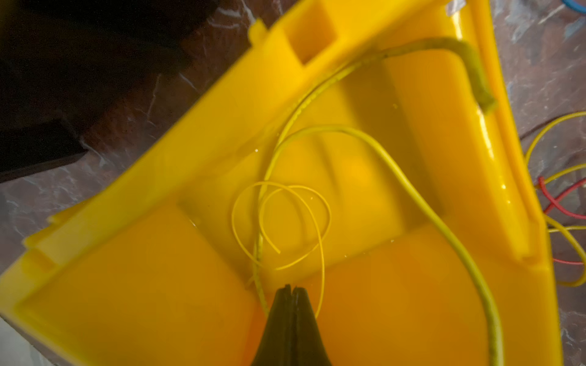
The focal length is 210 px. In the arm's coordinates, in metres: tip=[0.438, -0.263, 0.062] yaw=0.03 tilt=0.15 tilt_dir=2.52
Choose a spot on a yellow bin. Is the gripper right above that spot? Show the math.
Yellow bin: pixel (127, 286)
Spot straight below the gripper: (300, 235)
Error right in the image ≈ -0.070 m
Error up in the image ≈ 0.011 m (measured in the arm's xy plane; from this camera angle, the point appears below the landing spot)
Image right, in the arm's axes = (cos(yaw), sin(yaw)) = (cos(0.03), sin(0.03)) = (1.000, 0.030)
Image up, in the arm's axes = (-sin(yaw), cos(yaw)) = (-0.030, 1.000)
Move = error right × image right + error up × image up = -0.070 × (1.000, 0.030) + 0.011 × (-0.030, 1.000) = (-0.070, 0.009) m
Target = tip + move = (0.438, -0.263) + (-0.070, 0.009) = (0.368, -0.254) m
Length of the move = √((-0.070)² + 0.009²) = 0.071 m
Lined up (within 0.02 m)? 0.071 ≥ 0.02, so no
